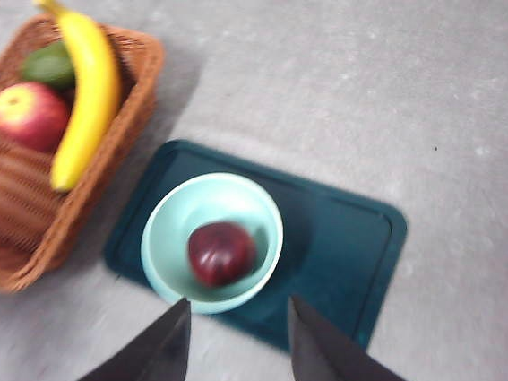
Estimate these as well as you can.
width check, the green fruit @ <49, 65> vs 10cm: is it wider No
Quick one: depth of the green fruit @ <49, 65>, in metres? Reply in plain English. The green fruit @ <49, 65> sits 0.438m from the camera.
